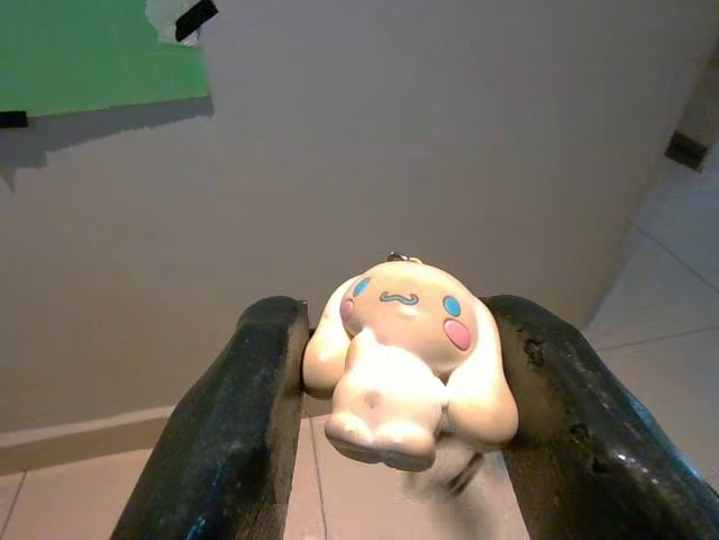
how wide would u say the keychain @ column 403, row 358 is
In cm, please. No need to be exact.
4 cm.
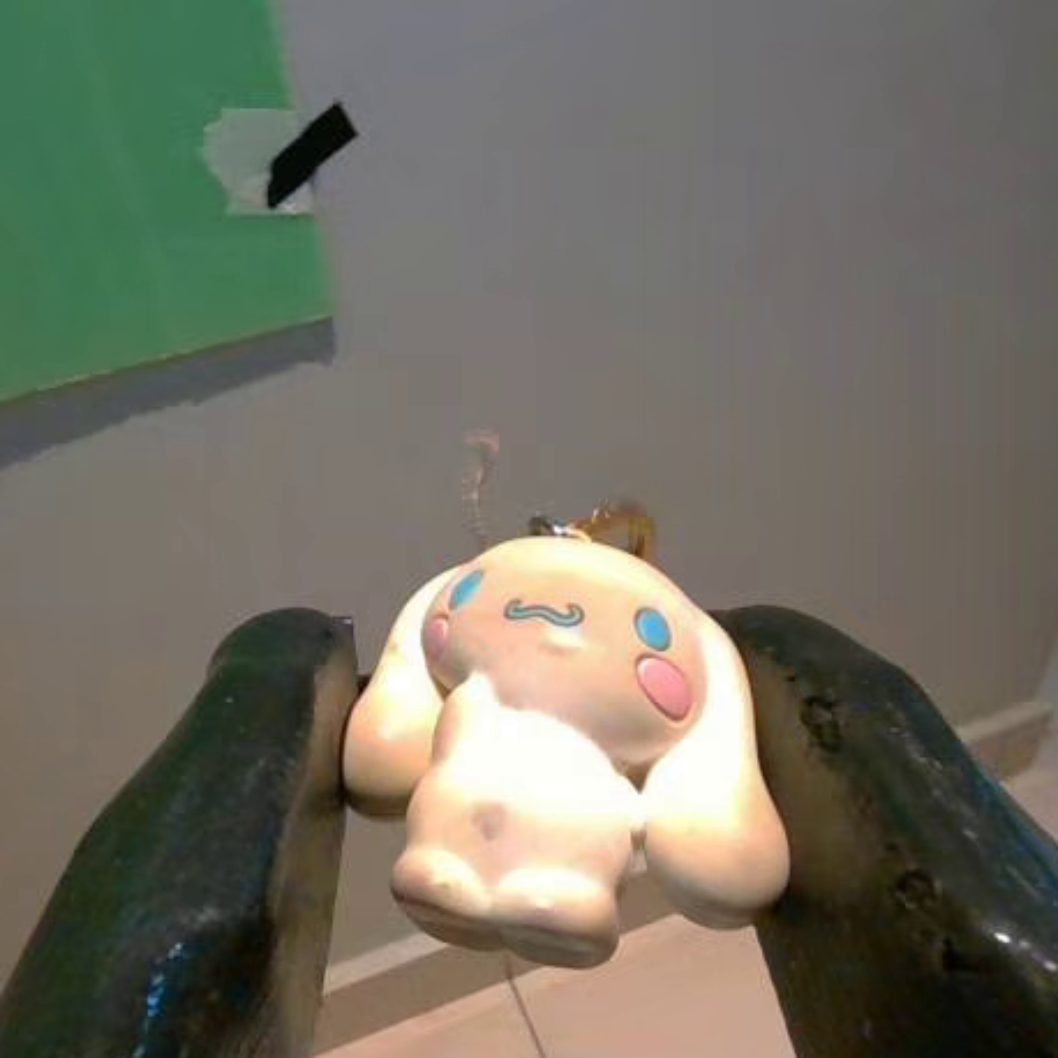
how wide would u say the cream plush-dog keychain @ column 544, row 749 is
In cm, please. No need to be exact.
4 cm.
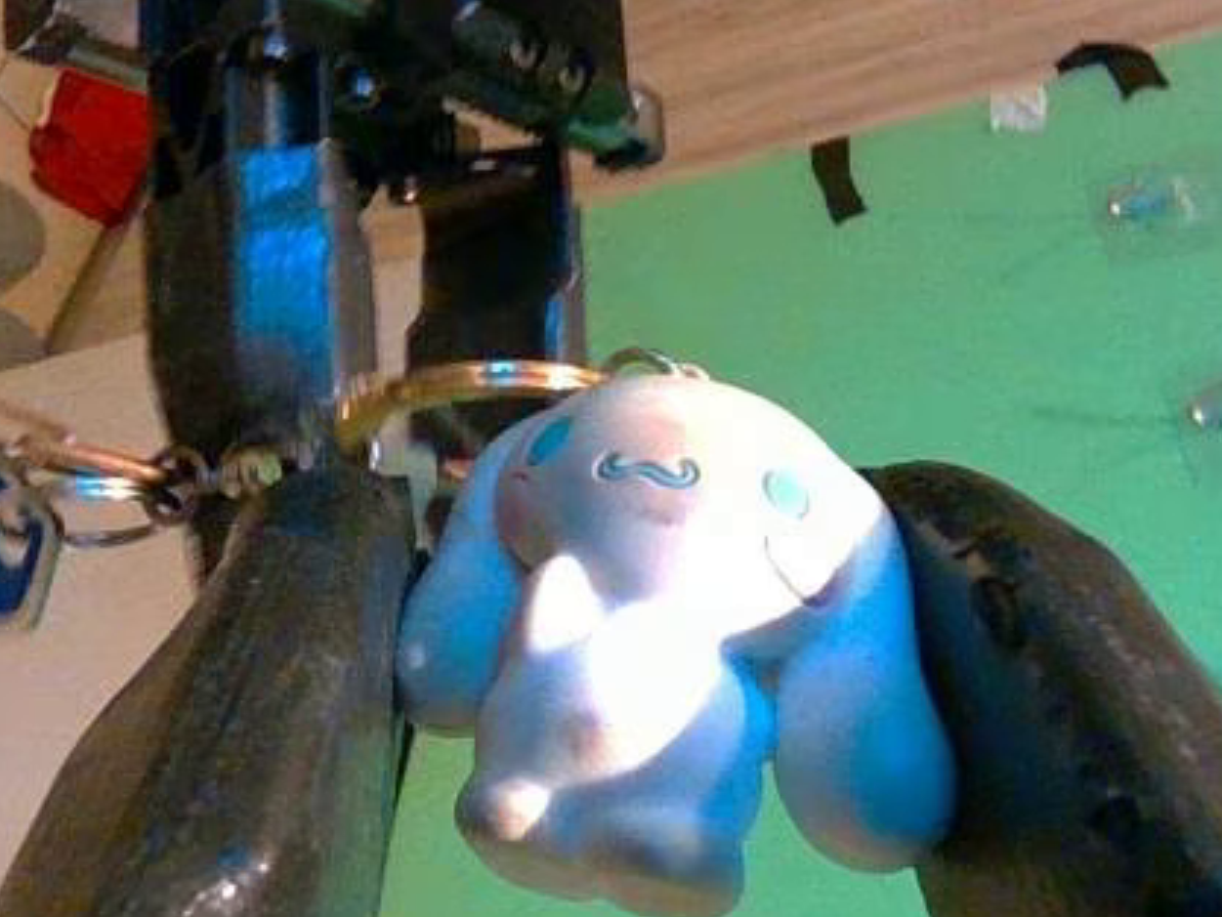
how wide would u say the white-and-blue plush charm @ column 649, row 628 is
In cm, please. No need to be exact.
4 cm.
